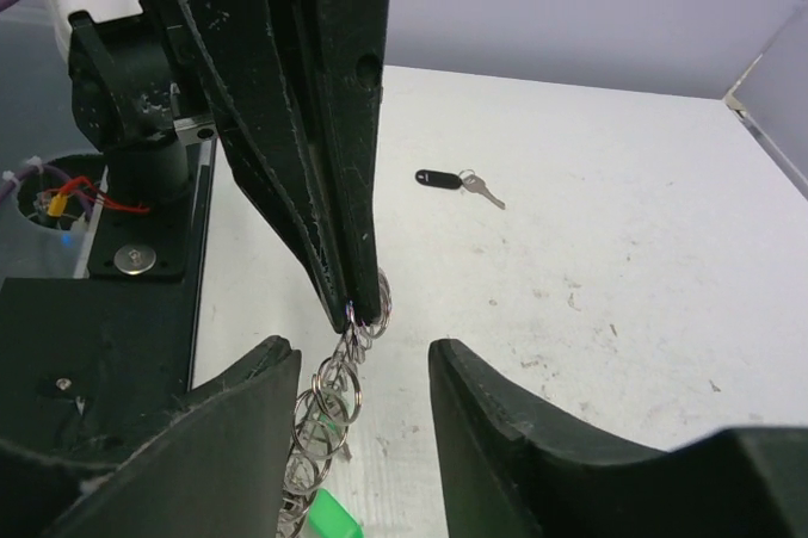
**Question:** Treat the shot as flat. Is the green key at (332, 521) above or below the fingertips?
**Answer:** below

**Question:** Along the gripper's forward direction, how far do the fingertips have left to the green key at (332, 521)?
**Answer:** ~0.8 cm

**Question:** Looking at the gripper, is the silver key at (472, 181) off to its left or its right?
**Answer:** right

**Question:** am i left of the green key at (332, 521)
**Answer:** no

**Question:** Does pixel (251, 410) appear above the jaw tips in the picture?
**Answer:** no

